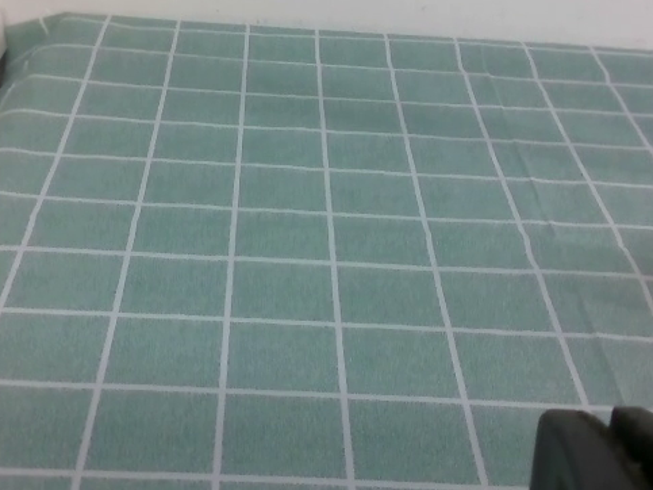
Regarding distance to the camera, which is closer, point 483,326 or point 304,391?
point 304,391

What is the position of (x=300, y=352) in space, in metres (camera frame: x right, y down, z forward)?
(-0.011, 0.046, 0.352)

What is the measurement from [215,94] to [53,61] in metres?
0.112

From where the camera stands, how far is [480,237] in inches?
16.90

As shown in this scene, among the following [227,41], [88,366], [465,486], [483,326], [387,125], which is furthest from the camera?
[227,41]

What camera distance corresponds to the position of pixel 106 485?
0.291 metres

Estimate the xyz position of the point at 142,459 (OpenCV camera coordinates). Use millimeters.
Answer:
(-68, 79, 301)

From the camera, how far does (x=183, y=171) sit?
1.488ft

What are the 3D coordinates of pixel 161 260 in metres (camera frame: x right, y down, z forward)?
(-0.079, 0.007, 0.391)

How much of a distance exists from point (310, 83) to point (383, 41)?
0.090 m

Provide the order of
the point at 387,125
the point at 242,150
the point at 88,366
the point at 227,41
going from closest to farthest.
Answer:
the point at 88,366 → the point at 242,150 → the point at 387,125 → the point at 227,41

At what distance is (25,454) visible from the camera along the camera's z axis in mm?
298

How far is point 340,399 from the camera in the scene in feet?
1.095

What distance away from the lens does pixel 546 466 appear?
11.0cm

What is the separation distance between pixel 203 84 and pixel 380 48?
5.53 inches

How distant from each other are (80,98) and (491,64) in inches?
11.23

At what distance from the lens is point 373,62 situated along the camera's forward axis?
581 mm

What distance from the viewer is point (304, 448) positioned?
0.312m

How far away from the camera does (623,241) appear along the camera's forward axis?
43.9cm

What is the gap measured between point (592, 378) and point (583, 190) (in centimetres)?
15.0

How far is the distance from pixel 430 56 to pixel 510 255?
22.6 centimetres

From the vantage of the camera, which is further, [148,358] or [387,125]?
[387,125]

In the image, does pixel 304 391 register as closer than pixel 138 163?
Yes
